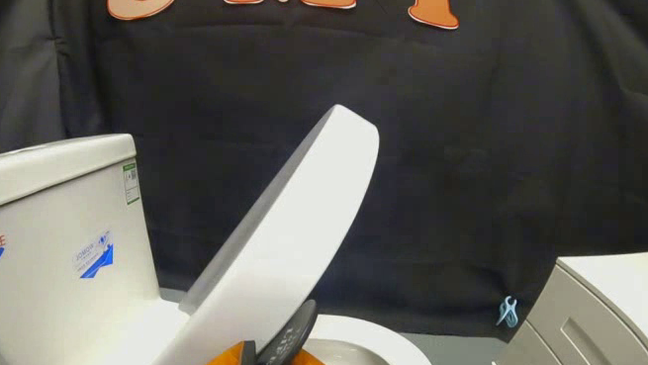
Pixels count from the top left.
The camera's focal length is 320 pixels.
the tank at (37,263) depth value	0.233 metres
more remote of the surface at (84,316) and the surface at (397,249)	the surface at (397,249)
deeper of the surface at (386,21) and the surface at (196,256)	the surface at (196,256)
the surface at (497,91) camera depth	0.906 metres
